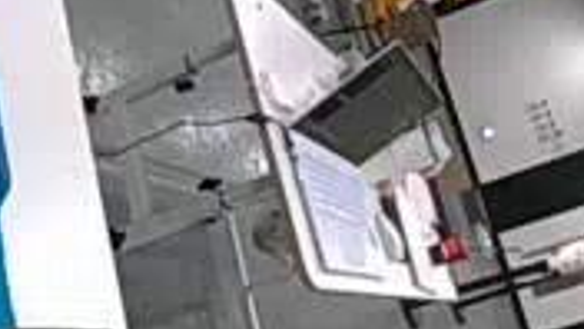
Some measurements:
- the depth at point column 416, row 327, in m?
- Approximately 4.698 m
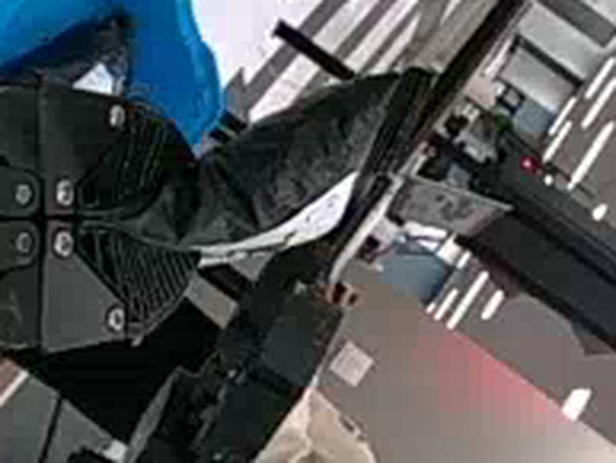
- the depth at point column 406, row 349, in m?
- Approximately 2.644 m
